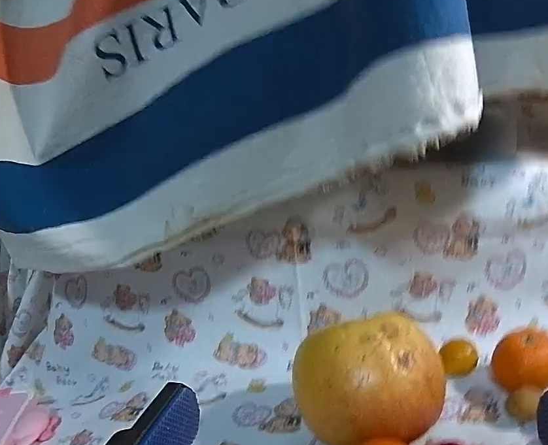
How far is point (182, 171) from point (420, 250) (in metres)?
0.185

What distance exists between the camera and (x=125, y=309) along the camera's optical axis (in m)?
0.354

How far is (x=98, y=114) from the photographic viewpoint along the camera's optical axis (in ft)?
0.917

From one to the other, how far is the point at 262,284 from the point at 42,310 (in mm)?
254

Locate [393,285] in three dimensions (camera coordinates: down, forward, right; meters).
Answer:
(0.050, 0.305, 0.094)

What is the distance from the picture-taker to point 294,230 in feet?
1.035

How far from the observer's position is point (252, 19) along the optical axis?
243 millimetres

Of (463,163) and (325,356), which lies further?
(463,163)

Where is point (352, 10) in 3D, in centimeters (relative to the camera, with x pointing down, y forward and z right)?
(-12.2, 20.3, 3.8)

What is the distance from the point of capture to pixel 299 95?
239mm

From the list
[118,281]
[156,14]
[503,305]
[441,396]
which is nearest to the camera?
[441,396]

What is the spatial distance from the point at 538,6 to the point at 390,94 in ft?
0.466

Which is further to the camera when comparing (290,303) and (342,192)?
(290,303)

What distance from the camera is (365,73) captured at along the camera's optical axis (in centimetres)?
20.0

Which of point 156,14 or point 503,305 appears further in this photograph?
point 503,305

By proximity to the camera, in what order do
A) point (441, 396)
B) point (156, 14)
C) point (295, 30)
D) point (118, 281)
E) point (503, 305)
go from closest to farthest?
point (441, 396) → point (295, 30) → point (156, 14) → point (503, 305) → point (118, 281)

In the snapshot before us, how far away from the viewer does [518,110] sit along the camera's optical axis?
36.5cm

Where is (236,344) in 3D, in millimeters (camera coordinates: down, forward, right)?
(104, 338, -35)

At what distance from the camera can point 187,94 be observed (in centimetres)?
26.3

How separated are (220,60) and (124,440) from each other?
23.3 cm

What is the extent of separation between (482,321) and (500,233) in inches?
3.02

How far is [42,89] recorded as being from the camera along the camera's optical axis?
0.916 feet

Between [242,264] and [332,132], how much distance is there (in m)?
0.142
